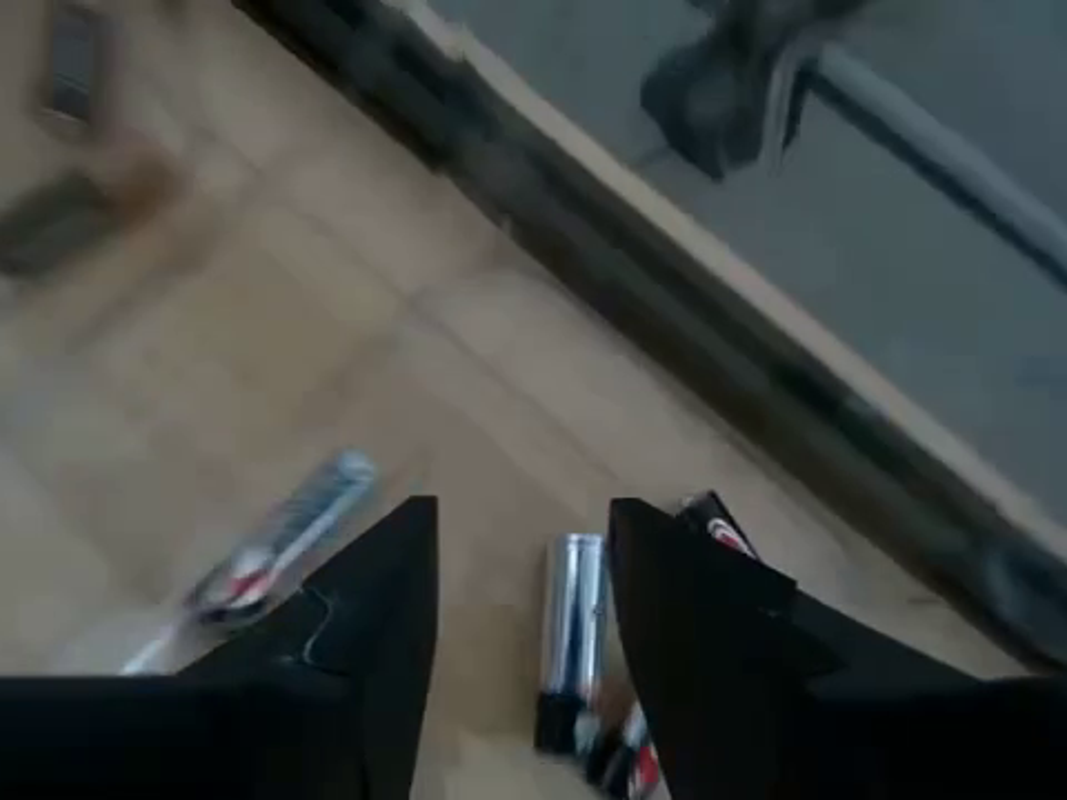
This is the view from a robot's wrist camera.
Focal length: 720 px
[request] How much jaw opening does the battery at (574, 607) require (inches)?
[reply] The width of the battery at (574, 607) is 0.5 in.
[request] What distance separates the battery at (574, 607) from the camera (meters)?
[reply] The battery at (574, 607) lies at roughly 0.171 m from the camera.
